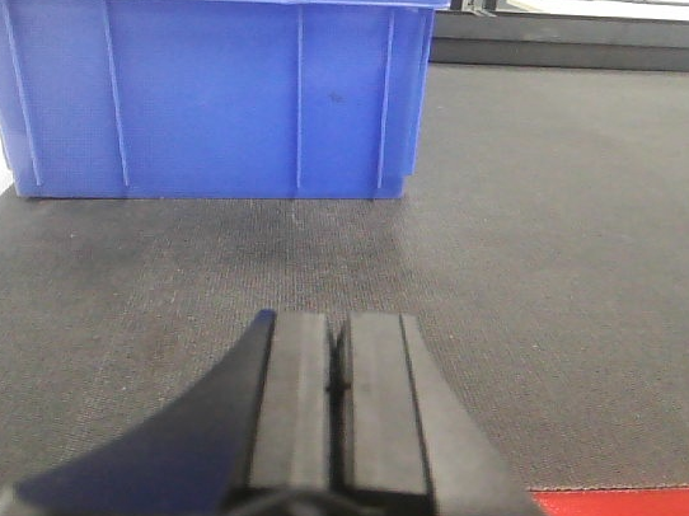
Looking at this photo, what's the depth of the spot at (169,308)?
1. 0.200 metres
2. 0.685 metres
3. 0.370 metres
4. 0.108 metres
3.
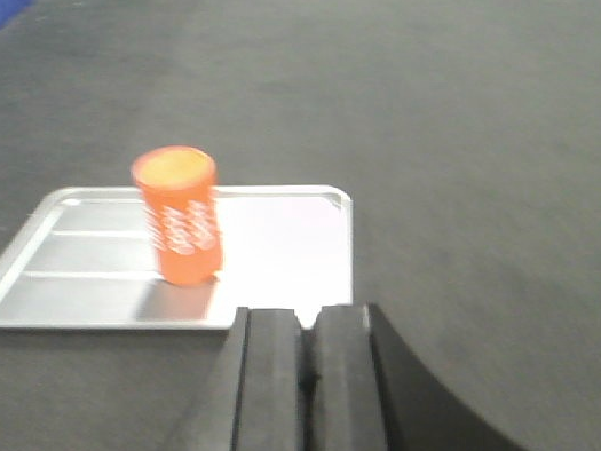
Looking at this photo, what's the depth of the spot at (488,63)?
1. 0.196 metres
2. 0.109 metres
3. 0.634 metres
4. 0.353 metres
3.
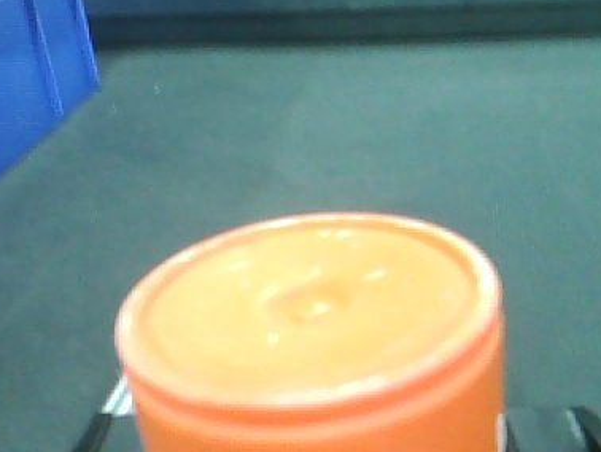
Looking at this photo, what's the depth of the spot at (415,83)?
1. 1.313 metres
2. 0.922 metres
2.
